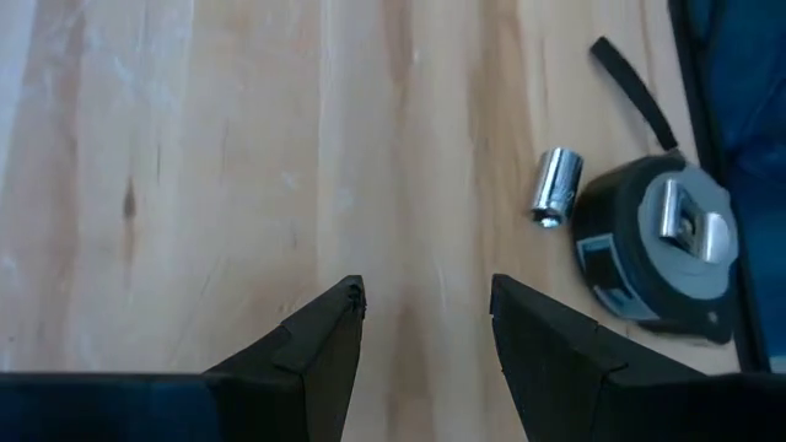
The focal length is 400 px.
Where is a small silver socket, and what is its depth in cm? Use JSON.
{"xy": [555, 187], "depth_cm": 15.1}
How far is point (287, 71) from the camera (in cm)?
14.3
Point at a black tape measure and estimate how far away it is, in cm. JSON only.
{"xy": [657, 252], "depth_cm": 13.6}
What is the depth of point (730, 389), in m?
0.04
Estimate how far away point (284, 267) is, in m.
0.13
